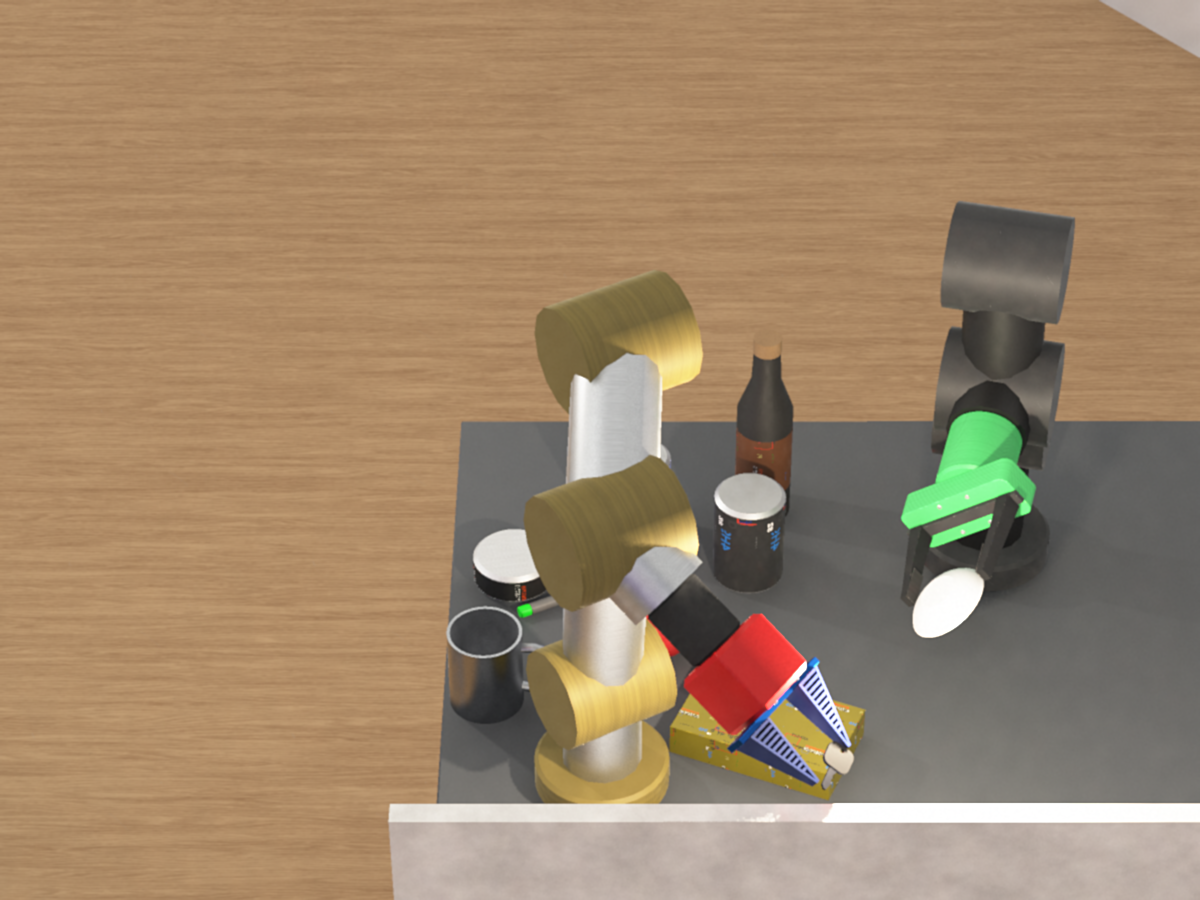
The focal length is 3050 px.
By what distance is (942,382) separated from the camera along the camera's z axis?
3.040m

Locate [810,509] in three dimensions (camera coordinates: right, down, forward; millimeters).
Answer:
(229, 65, 3318)

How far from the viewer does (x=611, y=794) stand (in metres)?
2.937

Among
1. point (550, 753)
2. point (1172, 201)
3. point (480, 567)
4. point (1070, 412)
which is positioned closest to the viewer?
point (550, 753)

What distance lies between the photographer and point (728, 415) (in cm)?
490.1

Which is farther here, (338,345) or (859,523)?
(338,345)

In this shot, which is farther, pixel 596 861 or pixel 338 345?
pixel 338 345

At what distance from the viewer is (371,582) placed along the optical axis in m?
4.592

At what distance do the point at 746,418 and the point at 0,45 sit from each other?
2969 mm

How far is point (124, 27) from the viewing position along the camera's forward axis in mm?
5836

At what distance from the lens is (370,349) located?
5.042 meters

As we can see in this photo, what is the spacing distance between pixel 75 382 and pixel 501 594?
6.407 ft

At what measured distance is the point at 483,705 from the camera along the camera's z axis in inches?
119.96

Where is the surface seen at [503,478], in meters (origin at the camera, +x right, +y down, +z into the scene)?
(-0.106, 0.031, 3.362)

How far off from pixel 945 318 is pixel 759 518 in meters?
2.020

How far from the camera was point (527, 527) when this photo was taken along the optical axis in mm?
2533

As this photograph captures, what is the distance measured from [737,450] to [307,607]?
1435 millimetres
